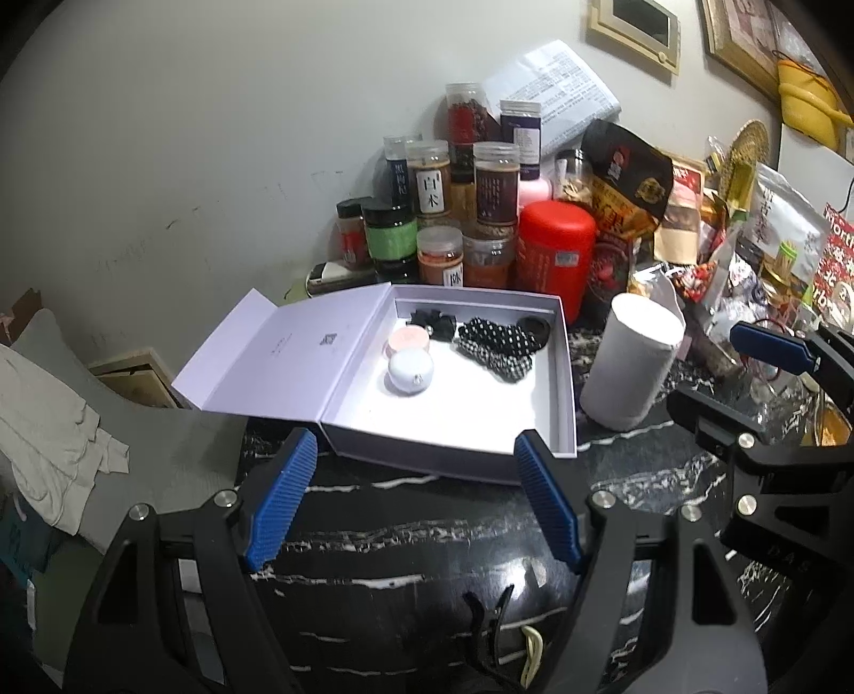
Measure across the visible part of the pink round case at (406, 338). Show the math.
Actual size ≈ 5.2 cm
Edge pixels: (387, 343), (429, 334)
Apparent size = √((429 − 387)² + (343 − 334)²) = 43 px
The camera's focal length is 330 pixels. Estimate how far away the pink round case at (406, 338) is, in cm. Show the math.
Depth = focal length × actual size ÷ apparent size = 330 × 5.2 ÷ 43 = 39.9 cm
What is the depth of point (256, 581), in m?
0.214
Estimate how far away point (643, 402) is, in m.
0.270
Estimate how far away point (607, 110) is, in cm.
35.9
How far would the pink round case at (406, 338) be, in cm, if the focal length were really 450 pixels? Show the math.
Depth = focal length × actual size ÷ apparent size = 450 × 5.2 ÷ 43 = 54.4 cm
